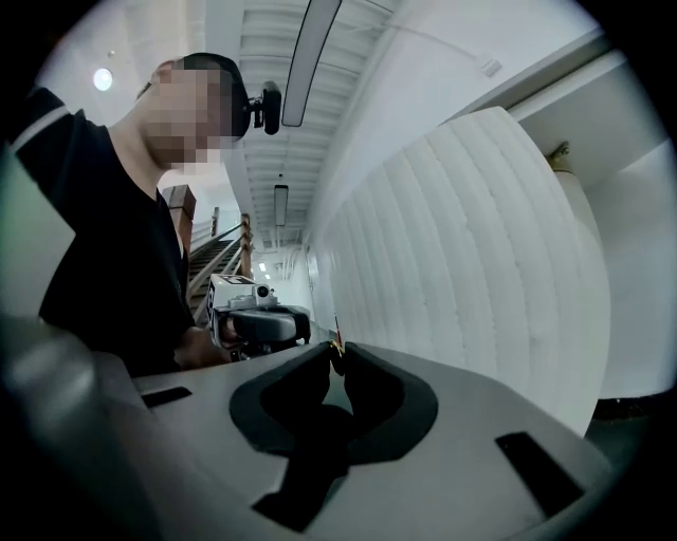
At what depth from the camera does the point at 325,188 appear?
2.18m

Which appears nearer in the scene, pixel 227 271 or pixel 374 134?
pixel 374 134

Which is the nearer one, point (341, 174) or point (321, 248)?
point (341, 174)

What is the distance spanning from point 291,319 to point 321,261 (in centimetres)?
265.8

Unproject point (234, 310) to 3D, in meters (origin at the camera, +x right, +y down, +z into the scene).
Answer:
(-0.140, 0.056, 0.189)

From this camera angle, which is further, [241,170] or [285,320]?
[241,170]

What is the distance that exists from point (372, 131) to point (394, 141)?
311 millimetres

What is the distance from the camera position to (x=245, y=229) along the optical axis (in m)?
2.64

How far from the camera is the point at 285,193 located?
2274 mm

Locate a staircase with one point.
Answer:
(218, 263)

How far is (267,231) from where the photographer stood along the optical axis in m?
3.77

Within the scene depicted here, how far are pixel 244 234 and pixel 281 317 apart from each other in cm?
300.2

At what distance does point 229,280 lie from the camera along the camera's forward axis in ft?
0.72

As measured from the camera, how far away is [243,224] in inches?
101.75

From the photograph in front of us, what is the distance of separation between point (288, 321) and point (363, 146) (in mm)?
1510

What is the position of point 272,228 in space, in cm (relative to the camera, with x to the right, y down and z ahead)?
(-162.5, -96.5, 368.4)

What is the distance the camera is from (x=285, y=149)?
5.919ft

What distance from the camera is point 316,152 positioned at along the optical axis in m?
1.97
